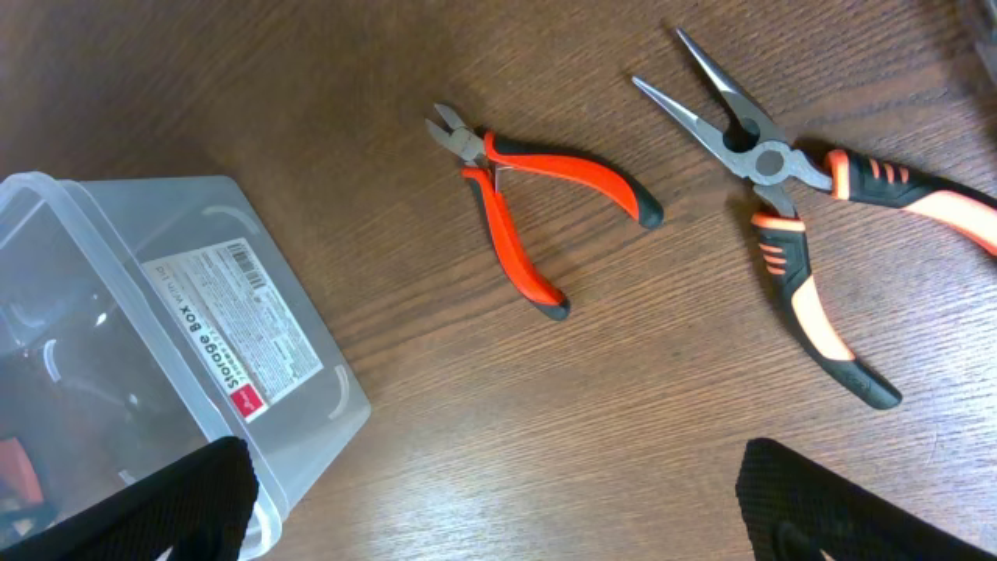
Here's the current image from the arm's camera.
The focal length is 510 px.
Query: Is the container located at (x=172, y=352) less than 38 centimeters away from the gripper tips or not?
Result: yep
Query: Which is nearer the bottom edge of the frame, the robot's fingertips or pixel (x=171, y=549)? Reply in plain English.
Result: Pixel (x=171, y=549) is nearer the bottom of the frame than the robot's fingertips.
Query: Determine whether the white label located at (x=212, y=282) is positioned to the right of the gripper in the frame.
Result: nope
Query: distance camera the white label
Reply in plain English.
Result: Looks like 24.1 centimeters.
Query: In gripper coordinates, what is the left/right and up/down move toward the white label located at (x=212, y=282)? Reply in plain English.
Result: It's 13.6 centimeters left and 3.0 centimeters down in the gripper's frame.
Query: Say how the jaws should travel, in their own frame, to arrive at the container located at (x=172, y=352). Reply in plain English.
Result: The hand-frame displacement from the fingertips to the container located at (x=172, y=352) is 13.4 centimeters left, 4.3 centimeters down and 10.3 centimeters forward.
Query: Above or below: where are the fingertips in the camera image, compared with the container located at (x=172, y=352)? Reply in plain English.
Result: In the camera image, the fingertips are below the container located at (x=172, y=352).
